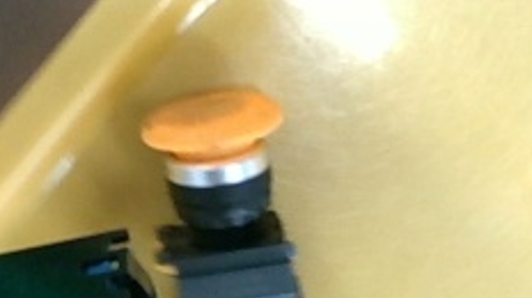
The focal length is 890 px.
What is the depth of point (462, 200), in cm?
26.7
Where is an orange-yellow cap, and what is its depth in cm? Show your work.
Position in the image: (216, 127)
Edges: (142, 134), (281, 118)
Size in the image = sqrt((281 - 142)^2 + (134 - 118)^2) = 140 px
Physical size ≈ 3.8 cm
Depth = focal length * physical size / size in the image = 890 * 3.8 / 140 = 24.2 cm
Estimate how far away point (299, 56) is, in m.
0.260
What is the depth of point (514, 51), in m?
0.257
